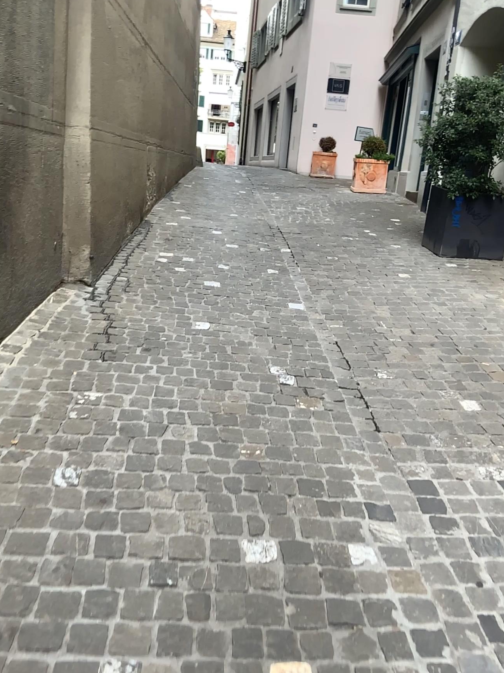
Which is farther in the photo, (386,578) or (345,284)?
(345,284)

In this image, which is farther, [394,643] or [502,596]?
[502,596]

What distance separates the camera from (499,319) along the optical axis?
13.5 ft

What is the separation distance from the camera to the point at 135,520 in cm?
195

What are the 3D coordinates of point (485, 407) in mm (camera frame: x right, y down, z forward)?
(1112, 337, 2944)

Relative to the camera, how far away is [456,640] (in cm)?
168

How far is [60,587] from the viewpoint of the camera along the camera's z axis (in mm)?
1672

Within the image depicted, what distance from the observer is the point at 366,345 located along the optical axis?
360 cm

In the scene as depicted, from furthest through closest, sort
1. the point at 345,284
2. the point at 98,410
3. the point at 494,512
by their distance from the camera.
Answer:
the point at 345,284 → the point at 98,410 → the point at 494,512

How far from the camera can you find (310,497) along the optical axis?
2194mm

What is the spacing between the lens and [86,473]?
2140 mm

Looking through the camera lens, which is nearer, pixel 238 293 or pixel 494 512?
pixel 494 512

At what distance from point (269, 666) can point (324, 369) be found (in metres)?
1.87

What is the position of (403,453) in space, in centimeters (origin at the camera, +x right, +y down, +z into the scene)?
(62, 48, 254)

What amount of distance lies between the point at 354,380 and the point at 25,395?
157 cm

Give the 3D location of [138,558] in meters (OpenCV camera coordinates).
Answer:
(-0.33, 0.64, 1.80)

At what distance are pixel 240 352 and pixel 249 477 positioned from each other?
1.15 m

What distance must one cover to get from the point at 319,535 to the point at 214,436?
658 mm

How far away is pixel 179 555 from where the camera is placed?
72.3 inches

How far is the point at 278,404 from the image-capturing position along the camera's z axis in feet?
9.27

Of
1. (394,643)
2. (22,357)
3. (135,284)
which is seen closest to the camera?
(394,643)

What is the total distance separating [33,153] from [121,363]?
120cm

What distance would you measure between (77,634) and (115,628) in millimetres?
92
